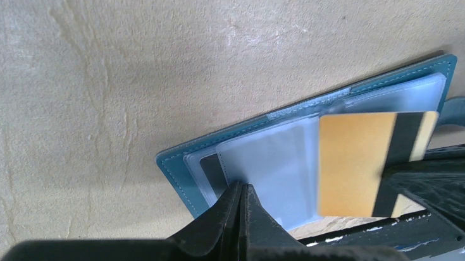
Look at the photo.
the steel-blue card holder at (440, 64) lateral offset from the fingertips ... Right: 10.3 centimeters.
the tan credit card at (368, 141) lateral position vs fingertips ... Right: 6.7 centimeters.
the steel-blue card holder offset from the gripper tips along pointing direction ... 4.2 centimeters.
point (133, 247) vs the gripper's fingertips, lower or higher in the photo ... Lower.
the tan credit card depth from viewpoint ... 14.2 centimeters.
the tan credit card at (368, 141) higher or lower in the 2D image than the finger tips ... Higher.
